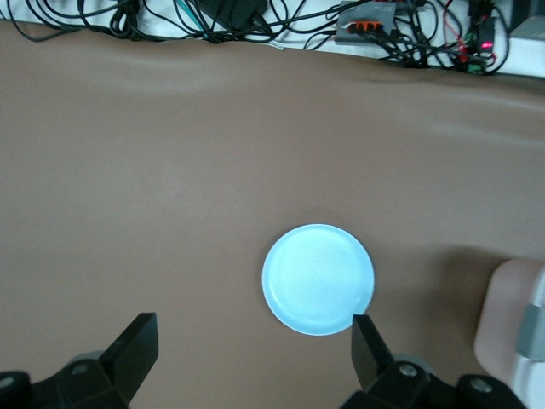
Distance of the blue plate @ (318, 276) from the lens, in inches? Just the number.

22.3

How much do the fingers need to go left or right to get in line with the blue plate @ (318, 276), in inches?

right 3.3

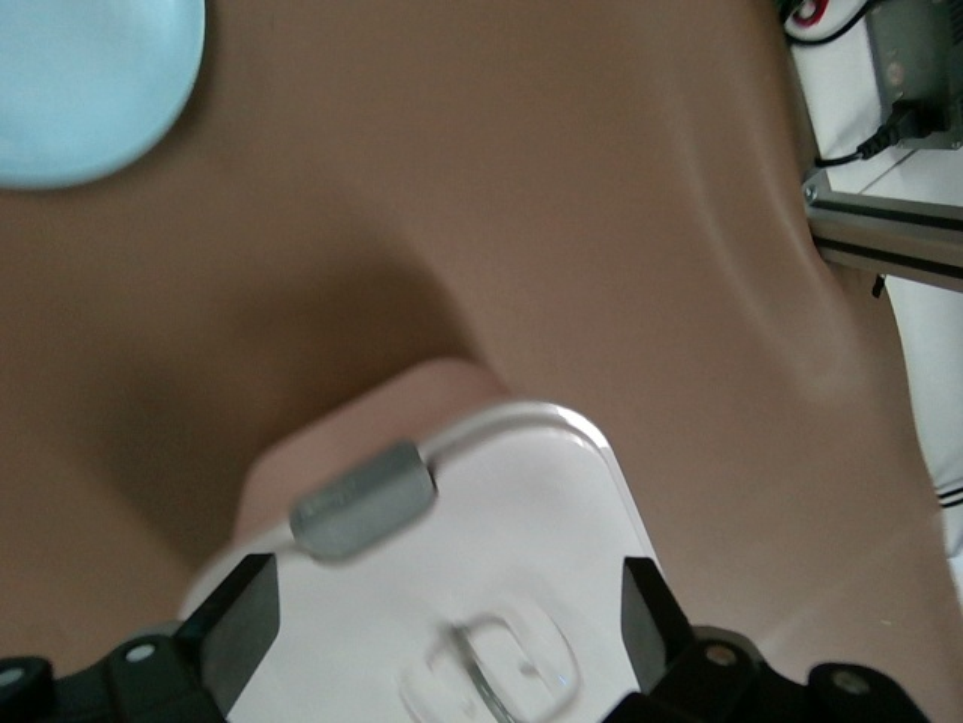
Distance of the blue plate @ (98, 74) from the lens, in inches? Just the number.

11.6

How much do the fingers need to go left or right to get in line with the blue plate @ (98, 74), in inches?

left 7.4

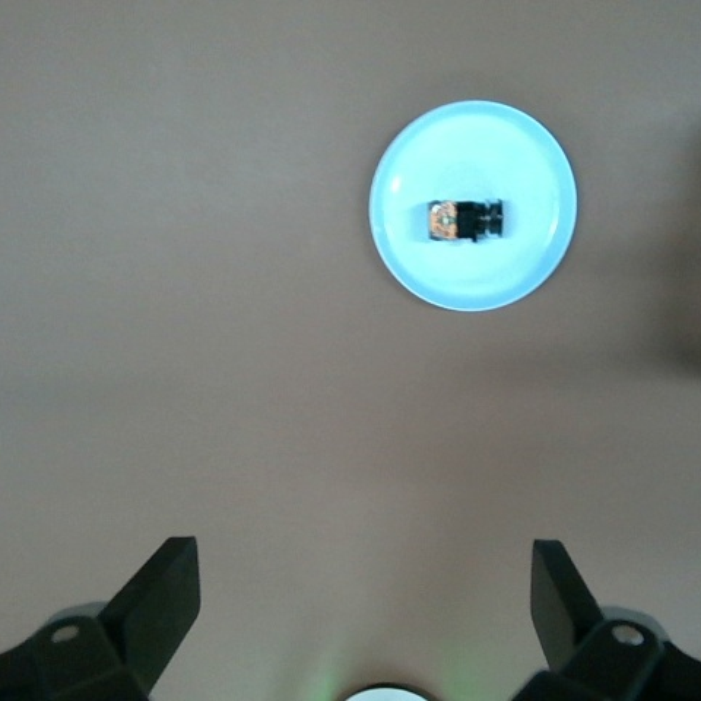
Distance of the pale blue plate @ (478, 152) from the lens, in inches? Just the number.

20.2

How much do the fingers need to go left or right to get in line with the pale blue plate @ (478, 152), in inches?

right 3.2

